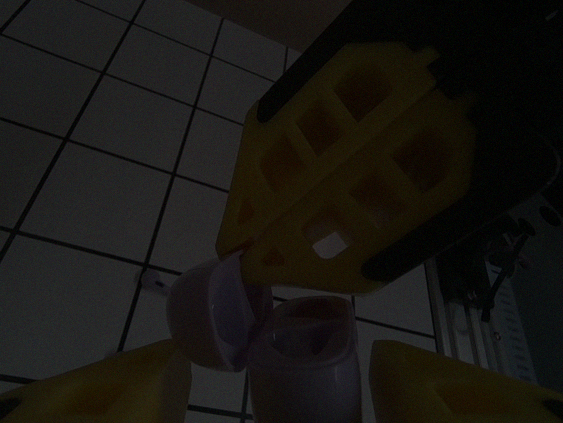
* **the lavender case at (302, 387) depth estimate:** 6.8 cm
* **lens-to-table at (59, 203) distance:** 31.7 cm
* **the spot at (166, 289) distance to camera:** 31.5 cm
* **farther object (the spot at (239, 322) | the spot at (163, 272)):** The spot at (163, 272)
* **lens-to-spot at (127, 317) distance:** 29.4 cm
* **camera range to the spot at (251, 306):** 9.4 cm
